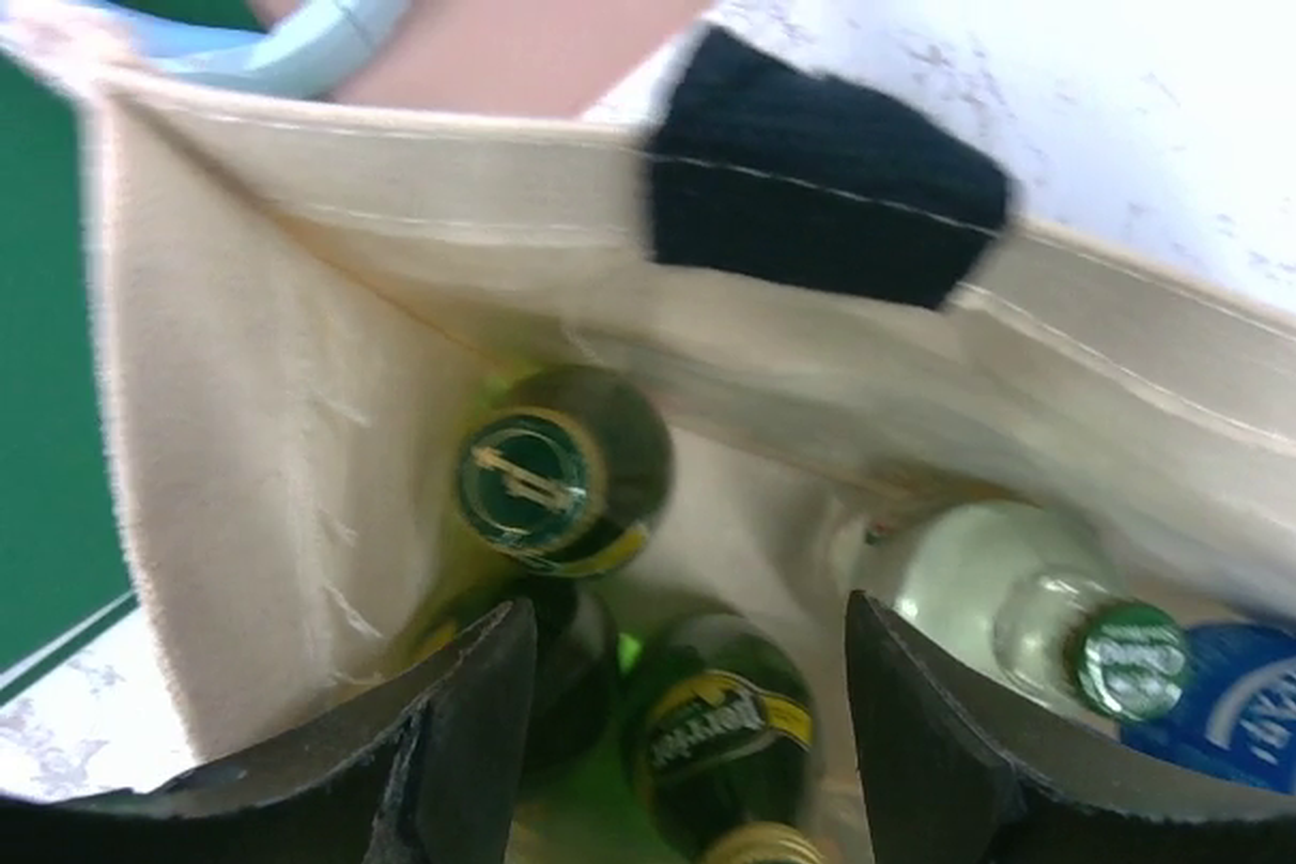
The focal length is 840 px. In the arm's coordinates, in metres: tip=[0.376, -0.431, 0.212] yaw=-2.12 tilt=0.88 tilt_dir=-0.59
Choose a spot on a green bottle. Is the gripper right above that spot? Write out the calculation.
Green bottle: at (719, 736)
Where the gripper would land: (665, 560)
Offset right in the picture ≈ 0.012 m
Offset up in the picture ≈ -0.038 m
Picture right, in the arm's axes = (cos(yaw), sin(yaw)) = (cos(-2.12), sin(-2.12)) = (-0.522, -0.853)
Picture up, in the arm's axes = (-sin(yaw), cos(yaw)) = (0.853, -0.522)
Move = offset right × picture right + offset up × picture up = 0.012 × (-0.522, -0.853) + (-0.038) × (0.853, -0.522) = (-0.039, 0.010) m
Target = tip + move = (0.376, -0.431) + (-0.039, 0.010) = (0.337, -0.421) m
Distance to move = √((-0.039)² + 0.010²) = 0.040 m
Lined up (within 0.02 m)? 0.040 ≥ 0.02, so no
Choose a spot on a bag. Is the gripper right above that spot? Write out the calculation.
Bag: at (326, 276)
Where the gripper would land: (665, 560)
Offset right in the picture ≈ -0.048 m
Offset up in the picture ≈ 0.050 m
Picture right, in the arm's axes = (cos(yaw), sin(yaw)) = (cos(-2.12), sin(-2.12)) = (-0.522, -0.853)
Picture up, in the arm's axes = (-sin(yaw), cos(yaw)) = (0.853, -0.522)
Move = offset right × picture right + offset up × picture up = -0.048 × (-0.522, -0.853) + 0.050 × (0.853, -0.522) = (0.068, 0.015) m
Target = tip + move = (0.376, -0.431) + (0.068, 0.015) = (0.444, -0.416) m
Distance to move = √(0.068² + 0.015²) = 0.070 m
Lined up (within 0.02 m)? 0.070 ≥ 0.02, so no
